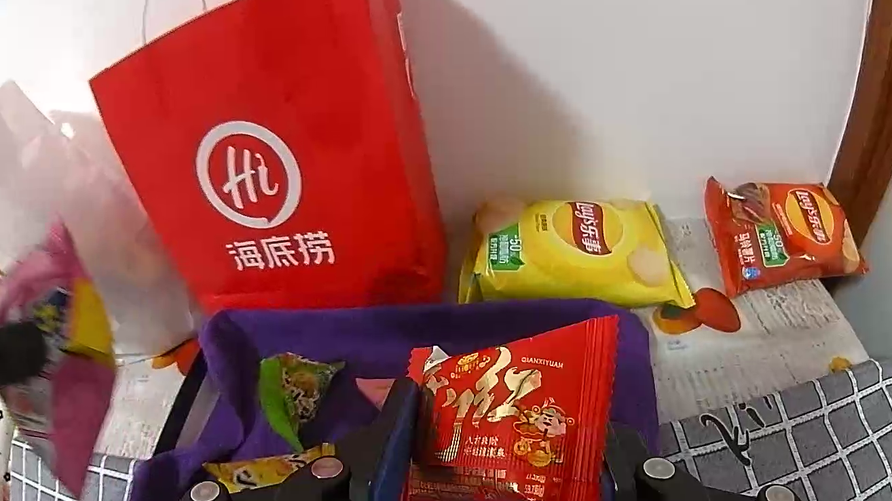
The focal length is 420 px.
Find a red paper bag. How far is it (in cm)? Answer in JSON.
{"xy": [267, 134], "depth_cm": 22.1}
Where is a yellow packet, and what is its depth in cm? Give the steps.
Pixel: (603, 251)
Endpoints: (470, 251), (668, 254)
Size in the image = sqrt((668 - 470)^2 + (254 - 251)^2) = 198 px
Real size ≈ 16.6 cm
Depth = focal length * real size / size in the image = 420 * 16.6 / 198 = 35.2 cm
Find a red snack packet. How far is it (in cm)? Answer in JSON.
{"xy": [512, 419], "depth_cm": 9.0}
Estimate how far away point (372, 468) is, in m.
0.08
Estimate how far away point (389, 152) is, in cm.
23.3
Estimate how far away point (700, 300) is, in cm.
33.7
